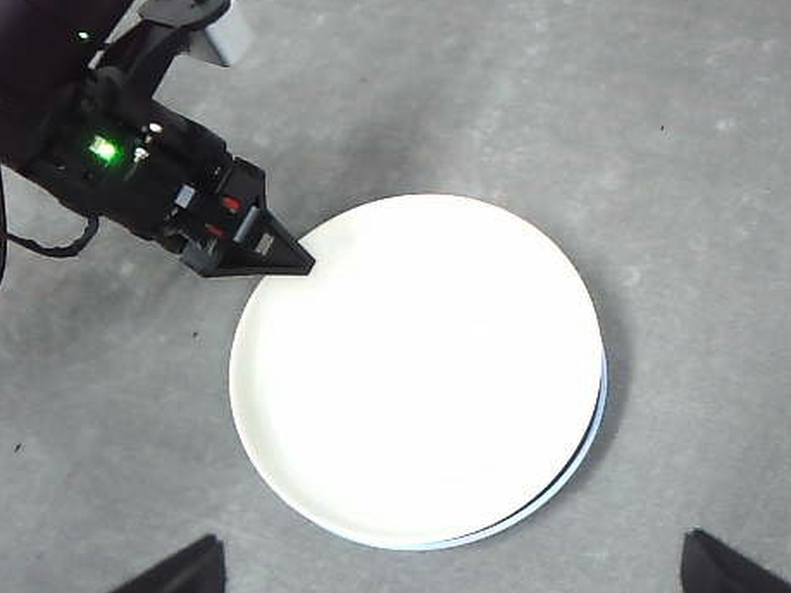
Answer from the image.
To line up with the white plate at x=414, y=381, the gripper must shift left.
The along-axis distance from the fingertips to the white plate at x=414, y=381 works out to 314 millimeters.
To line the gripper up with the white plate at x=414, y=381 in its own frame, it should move 23 millimeters left and 97 millimeters down.
